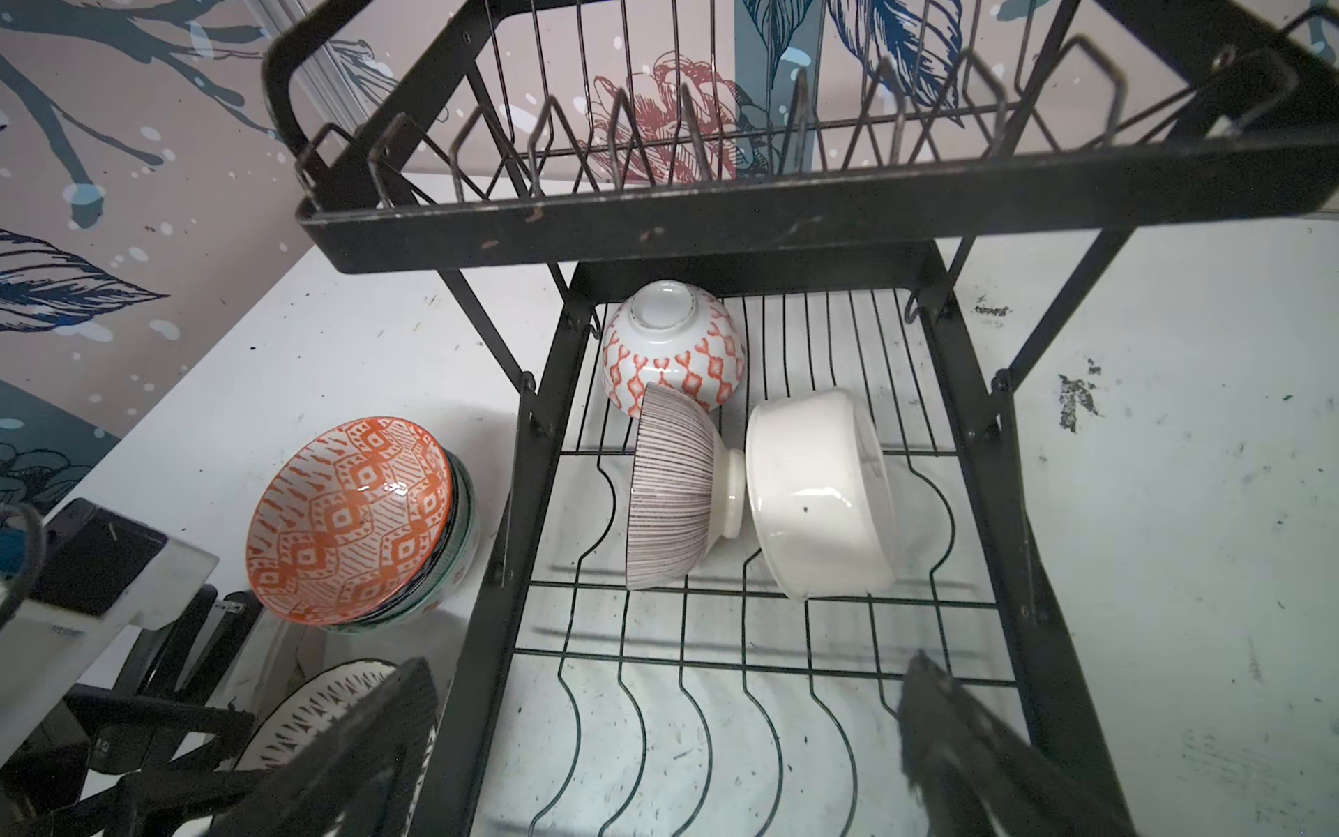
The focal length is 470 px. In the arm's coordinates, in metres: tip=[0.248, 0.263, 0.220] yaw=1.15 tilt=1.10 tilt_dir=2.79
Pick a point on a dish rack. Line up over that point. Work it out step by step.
Dish rack: pixel (764, 745)
Where the gripper would land: (715, 741)
Gap right in the picture: about 0.026 m
Gap up in the picture: about -0.002 m
Picture right, in the arm's axes = (cos(yaw), sin(yaw)) = (cos(1.15), sin(1.15)) = (0.408, 0.913)
Picture up, in the arm's axes = (-sin(yaw), cos(yaw)) = (-0.913, 0.408)
Move = gap right * picture right + gap up * picture up = 0.026 * (0.408, 0.913) + (-0.002) * (-0.913, 0.408) = (0.012, 0.023) m
Goal = tip + move = (0.248, 0.263) + (0.012, 0.023) = (0.260, 0.286) m
Distance to move = sqrt(0.012^2 + 0.023^2) = 0.026 m
Lined up before the move (within 0.02 m)? 0.026 >= 0.02, so no
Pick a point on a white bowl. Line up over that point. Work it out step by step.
White bowl: pixel (820, 498)
Where the gripper would land: (715, 741)
Gap right in the picture: about 0.060 m
Gap up in the picture: about 0.084 m
Picture right, in the arm's axes = (cos(yaw), sin(yaw)) = (cos(1.15), sin(1.15)) = (0.408, 0.913)
Picture up, in the arm's axes = (-sin(yaw), cos(yaw)) = (-0.913, 0.408)
Move = gap right * picture right + gap up * picture up = 0.060 * (0.408, 0.913) + 0.084 * (-0.913, 0.408) = (-0.052, 0.089) m
Goal = tip + move = (0.248, 0.263) + (-0.052, 0.089) = (0.196, 0.352) m
Distance to move = sqrt((-0.052)^2 + 0.089^2) = 0.103 m
Lined up before the move (within 0.02 m)? 0.103 >= 0.02, so no
